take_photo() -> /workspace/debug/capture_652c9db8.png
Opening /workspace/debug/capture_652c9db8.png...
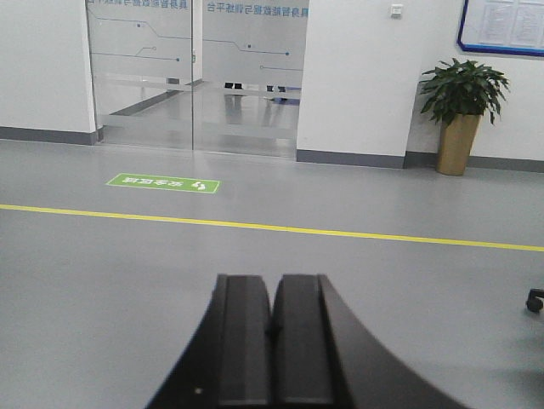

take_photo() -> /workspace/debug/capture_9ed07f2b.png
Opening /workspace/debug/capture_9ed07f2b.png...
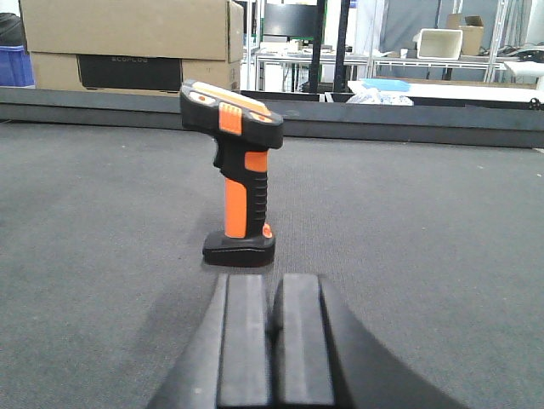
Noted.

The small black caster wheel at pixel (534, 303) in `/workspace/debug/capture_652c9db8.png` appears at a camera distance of 1.71 m.
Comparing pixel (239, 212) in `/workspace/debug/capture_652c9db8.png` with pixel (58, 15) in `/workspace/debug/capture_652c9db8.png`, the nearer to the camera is pixel (239, 212) in `/workspace/debug/capture_652c9db8.png`.
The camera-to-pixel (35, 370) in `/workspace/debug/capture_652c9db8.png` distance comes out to 1.28 m.
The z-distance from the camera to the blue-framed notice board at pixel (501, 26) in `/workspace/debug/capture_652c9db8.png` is 3.36 m.
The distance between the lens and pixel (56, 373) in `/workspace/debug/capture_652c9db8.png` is 1.27 m.
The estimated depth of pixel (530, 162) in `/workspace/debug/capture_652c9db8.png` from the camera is 3.66 m.
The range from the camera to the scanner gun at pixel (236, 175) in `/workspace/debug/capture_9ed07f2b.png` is 0.42 m.
